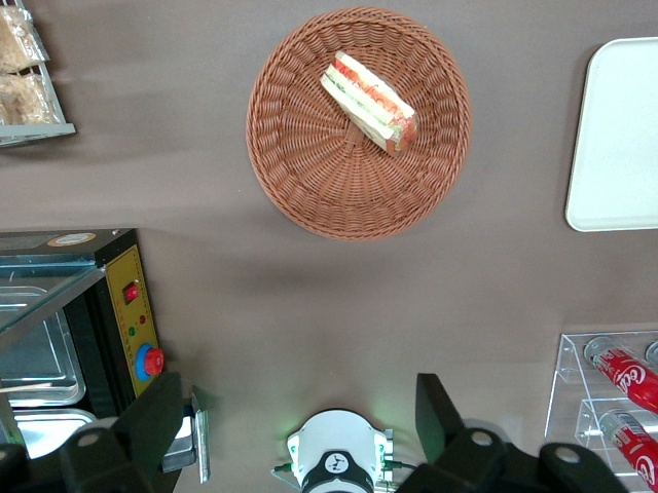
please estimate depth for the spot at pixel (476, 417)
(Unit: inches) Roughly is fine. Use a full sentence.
Relative to the camera, the spot at pixel (476, 417) sits at a depth of 29 in.
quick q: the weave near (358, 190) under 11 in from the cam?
Nope.
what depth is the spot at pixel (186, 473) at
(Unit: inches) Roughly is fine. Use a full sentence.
The spot at pixel (186, 473) is at a depth of 31 in.
